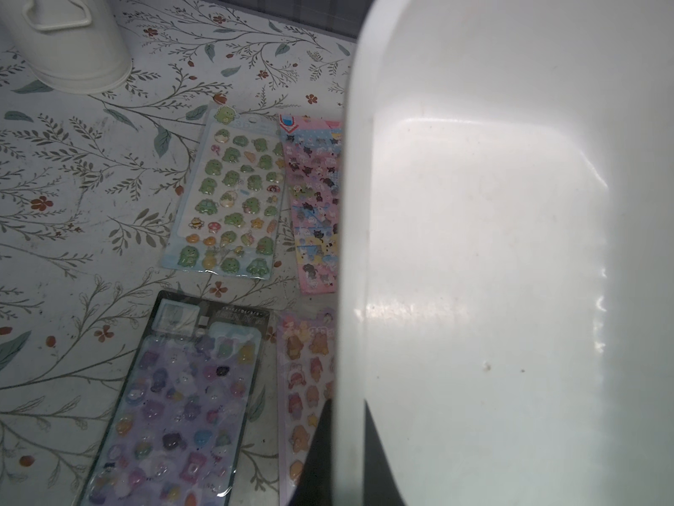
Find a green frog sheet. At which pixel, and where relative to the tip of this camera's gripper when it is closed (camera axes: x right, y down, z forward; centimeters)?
(237, 197), offset (-10.6, -10.5, 20.5)

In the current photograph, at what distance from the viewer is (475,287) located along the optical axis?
0.121 metres

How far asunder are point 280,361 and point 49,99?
1.110ft

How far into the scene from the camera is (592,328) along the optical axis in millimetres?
132

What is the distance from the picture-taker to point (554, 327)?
0.421 feet

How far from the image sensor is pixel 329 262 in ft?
0.966

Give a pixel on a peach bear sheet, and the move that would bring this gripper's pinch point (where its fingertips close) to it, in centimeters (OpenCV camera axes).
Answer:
(307,385), offset (-2.7, 5.6, 15.0)

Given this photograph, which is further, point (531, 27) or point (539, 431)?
point (539, 431)

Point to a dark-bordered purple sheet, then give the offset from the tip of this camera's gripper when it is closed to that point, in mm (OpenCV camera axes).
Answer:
[185, 403], offset (-118, 58, 124)

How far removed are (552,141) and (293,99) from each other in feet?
1.076

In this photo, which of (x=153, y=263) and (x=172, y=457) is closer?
(x=172, y=457)

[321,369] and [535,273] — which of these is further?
[321,369]

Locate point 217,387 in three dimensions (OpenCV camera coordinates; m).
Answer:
(-0.095, 0.100, 0.228)

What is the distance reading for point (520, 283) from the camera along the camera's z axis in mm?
125

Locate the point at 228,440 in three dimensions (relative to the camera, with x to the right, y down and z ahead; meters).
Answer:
(-0.082, 0.132, 0.217)

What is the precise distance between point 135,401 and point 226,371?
0.062 m

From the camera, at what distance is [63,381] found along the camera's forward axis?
0.208 metres

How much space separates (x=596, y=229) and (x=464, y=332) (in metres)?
0.081

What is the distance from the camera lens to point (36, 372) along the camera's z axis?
207 millimetres

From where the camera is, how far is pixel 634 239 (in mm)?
129
